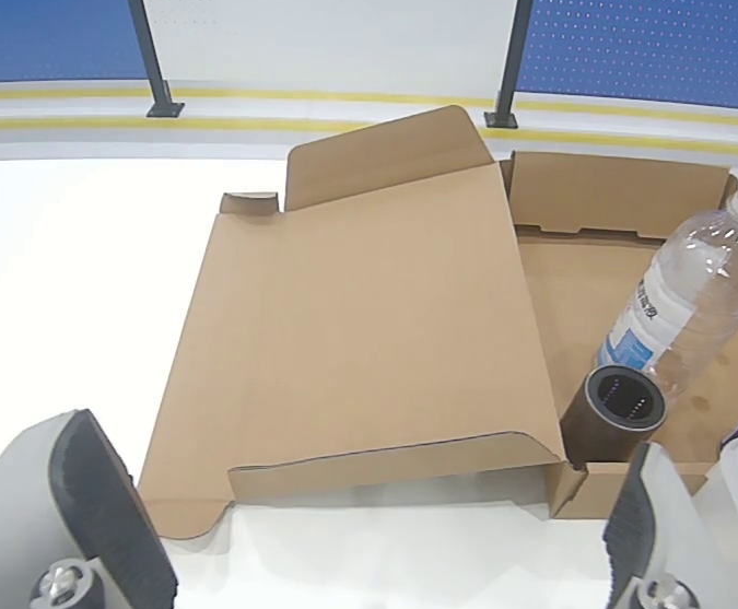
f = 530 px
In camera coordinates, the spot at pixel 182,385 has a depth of 38.9 centimeters.
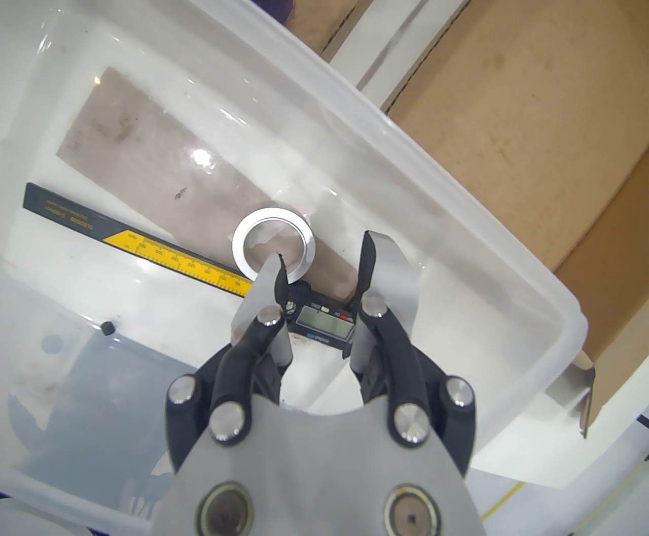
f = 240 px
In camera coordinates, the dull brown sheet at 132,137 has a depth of 12.9 centimeters.
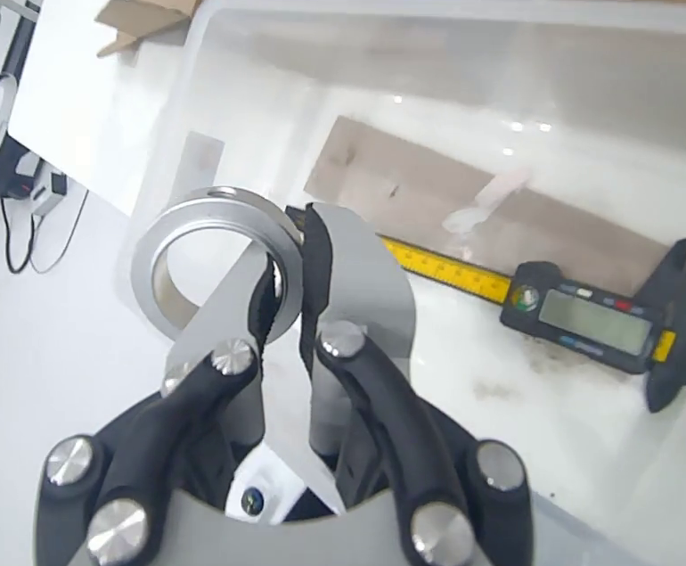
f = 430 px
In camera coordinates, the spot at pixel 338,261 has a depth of 10.1 centimeters.
